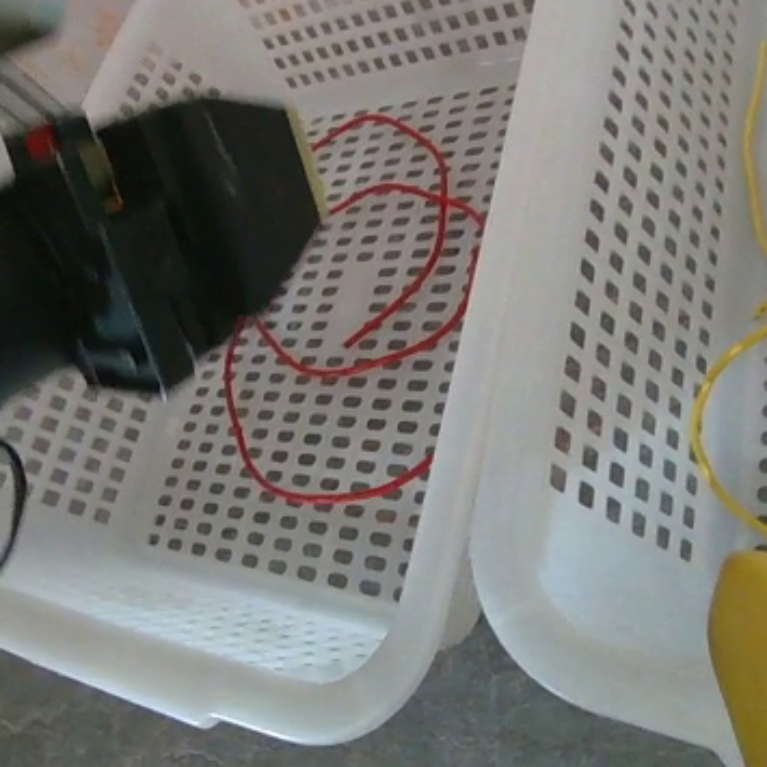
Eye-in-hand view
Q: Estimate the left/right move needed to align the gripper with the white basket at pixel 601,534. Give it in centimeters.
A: 7.1 cm to the right.
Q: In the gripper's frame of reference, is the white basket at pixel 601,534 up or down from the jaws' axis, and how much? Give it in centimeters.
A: 9.2 cm down.
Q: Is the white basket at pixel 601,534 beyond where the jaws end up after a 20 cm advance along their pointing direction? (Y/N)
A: N.
